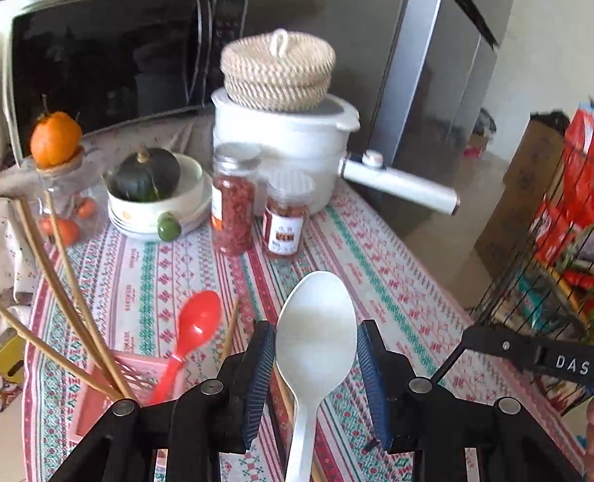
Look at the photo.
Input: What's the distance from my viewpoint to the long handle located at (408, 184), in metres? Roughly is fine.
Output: 0.46
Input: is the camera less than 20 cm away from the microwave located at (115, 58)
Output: no
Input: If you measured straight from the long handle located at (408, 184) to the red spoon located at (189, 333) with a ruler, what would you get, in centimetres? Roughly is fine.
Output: 40
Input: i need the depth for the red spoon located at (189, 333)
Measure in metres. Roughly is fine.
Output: 0.18
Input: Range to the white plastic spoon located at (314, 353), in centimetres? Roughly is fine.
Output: 13
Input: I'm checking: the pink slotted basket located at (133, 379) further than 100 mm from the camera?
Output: yes
